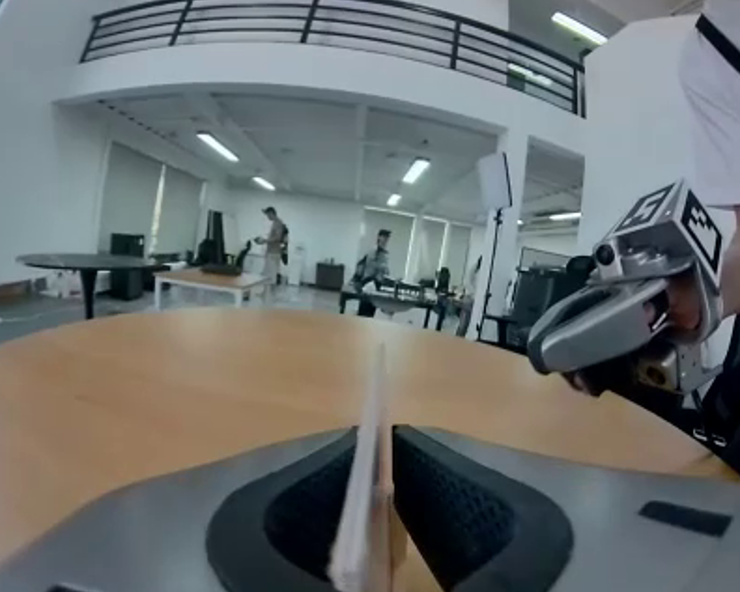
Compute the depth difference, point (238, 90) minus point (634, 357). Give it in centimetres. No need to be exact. 196
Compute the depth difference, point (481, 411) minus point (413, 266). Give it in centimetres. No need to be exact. -441
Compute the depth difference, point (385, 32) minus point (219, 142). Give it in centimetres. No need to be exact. -130
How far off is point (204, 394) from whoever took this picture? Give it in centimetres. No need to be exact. 28
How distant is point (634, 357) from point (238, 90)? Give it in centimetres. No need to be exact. 309
